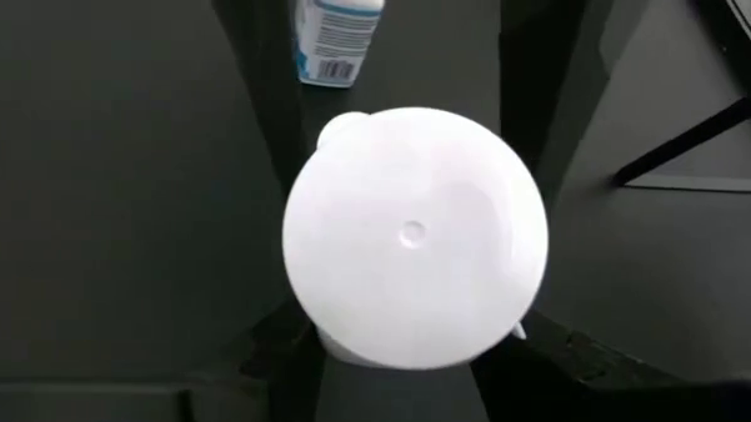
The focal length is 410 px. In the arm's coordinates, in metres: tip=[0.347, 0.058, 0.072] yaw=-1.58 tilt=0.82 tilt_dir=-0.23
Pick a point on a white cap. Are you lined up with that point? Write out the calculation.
White cap: at (416, 231)
Spot straight below the gripper: (392, 295)
Offset right in the picture ≈ -0.010 m (as if seen from straight overhead; perspective puts the point's pixel right of the landing spot)
Offset up in the picture ≈ -0.002 m
Picture right, in the arm's axes = (cos(yaw), sin(yaw)) = (cos(-1.58), sin(-1.58)) = (-0.009, -1.000)
Picture up, in the arm's axes = (-sin(yaw), cos(yaw)) = (1.000, -0.009)
Move = offset right * picture right + offset up * picture up = -0.010 * (-0.009, -1.000) + (-0.002) * (1.000, -0.009) = (-0.002, 0.010) m
New position = tip + move = (0.347, 0.058) + (-0.002, 0.010) = (0.345, 0.068) m
Length of the move = sqrt((-0.002)^2 + 0.010^2) = 0.010 m
Lined up (within 0.02 m)? 0.010 < 0.02, so yes
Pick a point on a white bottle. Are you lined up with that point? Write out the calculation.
White bottle: at (335, 23)
Spot straight below the gripper: (392, 295)
Offset right in the picture ≈ -0.011 m
Offset up in the picture ≈ 0.145 m
Picture right, in the arm's axes = (cos(yaw), sin(yaw)) = (cos(-1.58), sin(-1.58)) = (-0.009, -1.000)
Picture up, in the arm's axes = (-sin(yaw), cos(yaw)) = (1.000, -0.009)
Move = offset right * picture right + offset up * picture up = -0.011 * (-0.009, -1.000) + 0.145 * (1.000, -0.009) = (0.145, 0.010) m
New position = tip + move = (0.347, 0.058) + (0.145, 0.010) = (0.492, 0.068) m
Length of the move = sqrt(0.145^2 + 0.010^2) = 0.145 m
Lined up (within 0.02 m)? 0.145 >= 0.02, so no
